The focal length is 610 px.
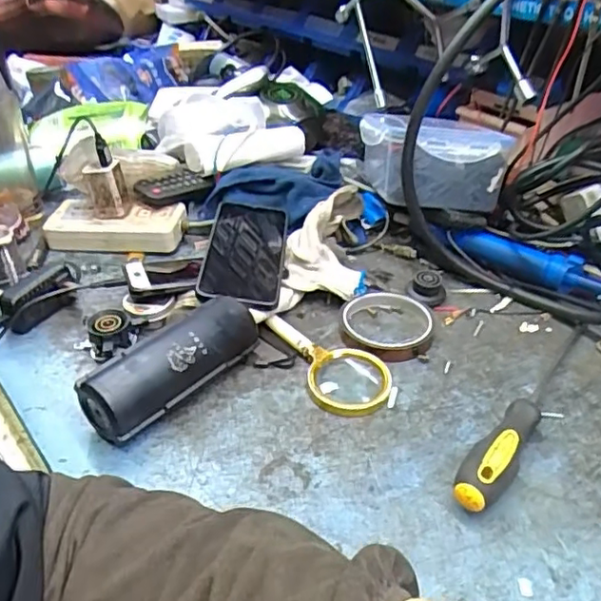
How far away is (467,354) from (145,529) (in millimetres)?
350

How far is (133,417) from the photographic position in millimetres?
450

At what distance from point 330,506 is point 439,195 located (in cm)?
34.3

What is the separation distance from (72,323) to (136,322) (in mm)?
75

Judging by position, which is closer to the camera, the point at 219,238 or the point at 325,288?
the point at 325,288

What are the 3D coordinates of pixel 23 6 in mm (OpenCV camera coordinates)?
(-457, -485, 998)

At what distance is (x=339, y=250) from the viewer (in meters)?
0.692

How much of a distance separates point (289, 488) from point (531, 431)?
7.58 inches

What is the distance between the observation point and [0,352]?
0.553 m

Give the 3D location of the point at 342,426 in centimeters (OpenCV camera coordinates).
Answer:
(3.4, 10.0, 48.1)

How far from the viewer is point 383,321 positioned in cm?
59.8

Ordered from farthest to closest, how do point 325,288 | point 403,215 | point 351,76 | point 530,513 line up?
1. point 351,76
2. point 403,215
3. point 325,288
4. point 530,513

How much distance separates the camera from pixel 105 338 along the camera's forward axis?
0.541 metres

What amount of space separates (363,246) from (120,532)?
1.529ft

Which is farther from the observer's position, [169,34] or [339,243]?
[169,34]

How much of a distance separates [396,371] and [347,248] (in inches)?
7.81

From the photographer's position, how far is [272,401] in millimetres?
507

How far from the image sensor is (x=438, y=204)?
0.629 meters

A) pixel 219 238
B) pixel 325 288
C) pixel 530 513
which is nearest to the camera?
pixel 530 513

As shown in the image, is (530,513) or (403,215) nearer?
(530,513)

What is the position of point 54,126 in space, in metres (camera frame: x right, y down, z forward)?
(-0.350, -0.247, 0.861)

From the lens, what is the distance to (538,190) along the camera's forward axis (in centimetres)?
67.2

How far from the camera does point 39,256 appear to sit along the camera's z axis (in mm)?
675
